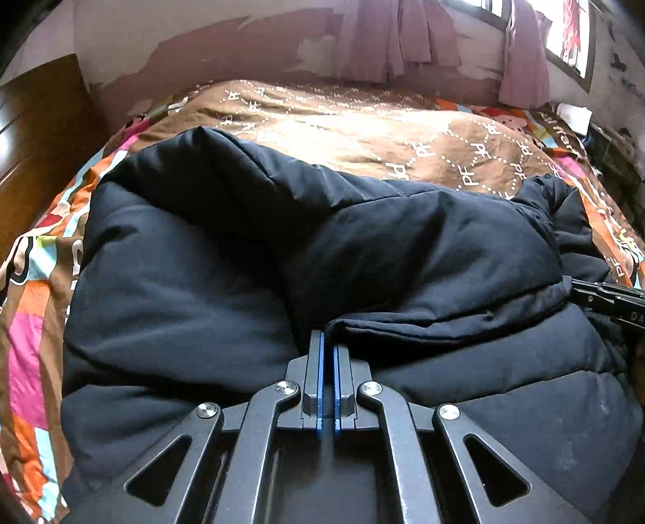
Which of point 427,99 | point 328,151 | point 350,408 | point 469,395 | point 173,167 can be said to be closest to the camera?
point 350,408

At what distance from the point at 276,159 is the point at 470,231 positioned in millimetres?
127

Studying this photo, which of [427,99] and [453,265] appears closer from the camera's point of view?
[453,265]

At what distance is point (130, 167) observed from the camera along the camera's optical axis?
0.130 meters

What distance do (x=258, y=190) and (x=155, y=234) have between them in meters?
0.071

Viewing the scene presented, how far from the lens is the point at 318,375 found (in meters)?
0.088

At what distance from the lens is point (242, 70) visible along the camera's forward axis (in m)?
0.661

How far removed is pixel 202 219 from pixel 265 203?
47mm

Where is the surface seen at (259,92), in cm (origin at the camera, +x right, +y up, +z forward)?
(-15.2, 40.9, 48.5)

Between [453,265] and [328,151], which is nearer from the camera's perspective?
[453,265]

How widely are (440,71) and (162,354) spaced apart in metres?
1.090

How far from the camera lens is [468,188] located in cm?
29.0

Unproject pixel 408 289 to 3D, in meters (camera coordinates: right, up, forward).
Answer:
(0.046, -0.015, 0.128)

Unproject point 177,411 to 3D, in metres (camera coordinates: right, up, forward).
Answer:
(-0.065, -0.065, 0.082)

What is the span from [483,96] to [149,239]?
4.058 ft

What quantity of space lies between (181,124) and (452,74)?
0.960m

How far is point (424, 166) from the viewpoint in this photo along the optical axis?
30.3 cm

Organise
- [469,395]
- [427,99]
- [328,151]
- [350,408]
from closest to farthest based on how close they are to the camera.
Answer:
[350,408] → [469,395] → [328,151] → [427,99]

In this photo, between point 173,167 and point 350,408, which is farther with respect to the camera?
point 173,167

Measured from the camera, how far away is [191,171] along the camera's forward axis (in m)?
0.131

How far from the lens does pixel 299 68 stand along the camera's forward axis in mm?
696

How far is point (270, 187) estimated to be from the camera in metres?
0.127

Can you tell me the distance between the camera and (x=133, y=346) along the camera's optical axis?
86 millimetres
